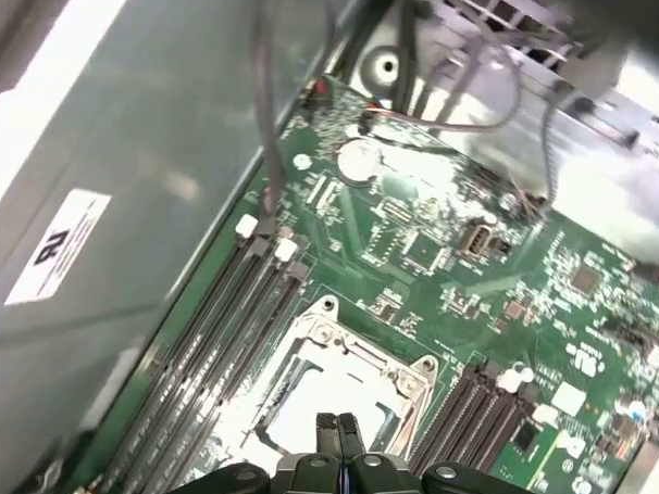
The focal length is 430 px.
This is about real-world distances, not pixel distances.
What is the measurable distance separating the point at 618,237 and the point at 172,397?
23.7cm

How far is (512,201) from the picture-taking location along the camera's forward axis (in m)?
0.21

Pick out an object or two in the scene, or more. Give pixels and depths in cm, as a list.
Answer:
- grey case wall (161, 131): 11.3 cm
- white rectangular sticker (61, 244): 9.8 cm

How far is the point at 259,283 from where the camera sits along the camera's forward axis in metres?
0.20

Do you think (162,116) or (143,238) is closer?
(162,116)

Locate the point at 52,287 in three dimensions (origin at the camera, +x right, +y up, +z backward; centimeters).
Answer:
(-6.9, -1.0, -10.5)

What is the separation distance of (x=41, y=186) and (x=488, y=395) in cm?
19.1

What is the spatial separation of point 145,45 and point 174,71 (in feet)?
0.05

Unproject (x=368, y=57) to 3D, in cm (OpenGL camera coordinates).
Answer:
(2.0, 10.0, -22.8)

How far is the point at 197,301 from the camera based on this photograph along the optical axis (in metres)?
0.20

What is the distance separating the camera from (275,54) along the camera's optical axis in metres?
0.15

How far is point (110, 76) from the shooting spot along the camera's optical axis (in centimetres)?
8.4

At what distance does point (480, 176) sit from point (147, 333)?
6.83 inches

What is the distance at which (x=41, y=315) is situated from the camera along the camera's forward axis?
0.11 meters

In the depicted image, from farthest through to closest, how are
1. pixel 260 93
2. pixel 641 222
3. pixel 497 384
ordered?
pixel 641 222 > pixel 497 384 > pixel 260 93

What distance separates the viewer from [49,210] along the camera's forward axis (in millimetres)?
89

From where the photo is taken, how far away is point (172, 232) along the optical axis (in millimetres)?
160

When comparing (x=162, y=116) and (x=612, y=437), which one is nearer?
(x=162, y=116)
